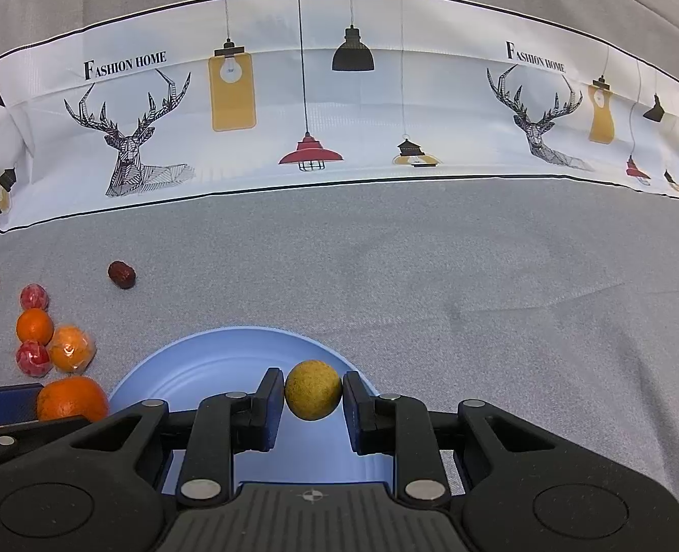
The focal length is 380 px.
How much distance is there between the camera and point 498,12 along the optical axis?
0.42 meters

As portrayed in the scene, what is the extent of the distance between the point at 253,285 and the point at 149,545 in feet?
0.95

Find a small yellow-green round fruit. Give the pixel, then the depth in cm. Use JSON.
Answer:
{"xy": [312, 388], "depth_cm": 12.6}

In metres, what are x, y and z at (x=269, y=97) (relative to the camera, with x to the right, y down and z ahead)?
(-0.092, -0.243, 0.467)

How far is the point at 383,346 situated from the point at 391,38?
16.13 inches

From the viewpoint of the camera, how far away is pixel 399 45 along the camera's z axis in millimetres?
447

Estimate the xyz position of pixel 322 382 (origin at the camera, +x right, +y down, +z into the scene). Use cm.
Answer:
(-0.6, 3.7, 12.8)

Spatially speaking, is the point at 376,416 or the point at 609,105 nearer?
the point at 376,416

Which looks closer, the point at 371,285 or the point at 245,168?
the point at 371,285

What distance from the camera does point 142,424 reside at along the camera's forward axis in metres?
0.07

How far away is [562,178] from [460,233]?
0.25m

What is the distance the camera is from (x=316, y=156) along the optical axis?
1.550 ft

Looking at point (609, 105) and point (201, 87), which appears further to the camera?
point (609, 105)

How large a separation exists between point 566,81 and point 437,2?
246mm

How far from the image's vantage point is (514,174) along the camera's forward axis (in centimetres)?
46.7

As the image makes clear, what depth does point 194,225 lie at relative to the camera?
0.38 metres

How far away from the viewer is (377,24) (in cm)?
42.9

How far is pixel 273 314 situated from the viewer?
0.30m
